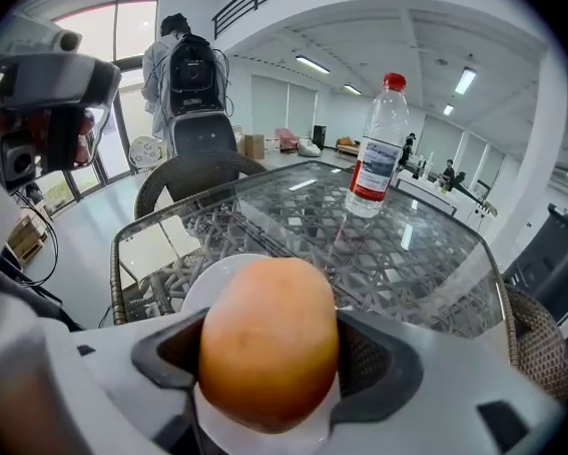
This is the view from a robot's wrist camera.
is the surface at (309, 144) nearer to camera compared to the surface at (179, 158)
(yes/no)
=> No.
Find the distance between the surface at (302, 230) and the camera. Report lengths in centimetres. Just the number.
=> 22.3
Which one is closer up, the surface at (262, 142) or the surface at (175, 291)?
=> surface at (175, 291)
